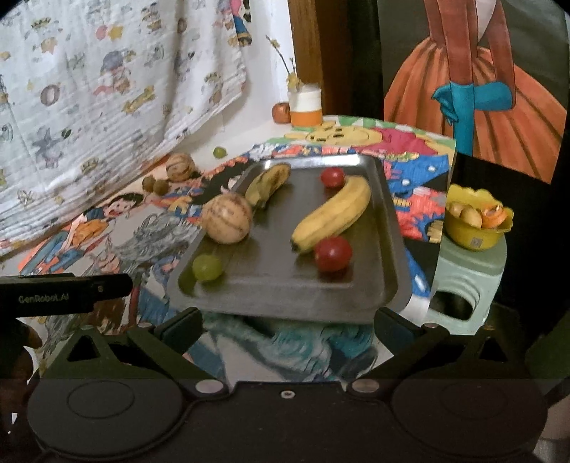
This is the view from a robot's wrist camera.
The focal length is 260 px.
Nearer to camera: the small apple at (281, 112), or the green grape at (207, 267)?
the green grape
camera to the striped melon at (228, 219) distance pls
[mm]
approx. 241 mm
Of the green stool at (470, 274) and the metal tray at (386, 228), which lies nearer to the camera?
the metal tray
How far is the surface at (326, 53) from me, looking through this camera, in mm?
approx. 560 mm
Identify the one closer to the camera: the surface at (205, 89) or the surface at (326, 102).
the surface at (205, 89)
Not the pixel distance, the real one: how far is the green grape at (207, 267) from the green stool at (470, 274), in mm?
approx. 634 mm
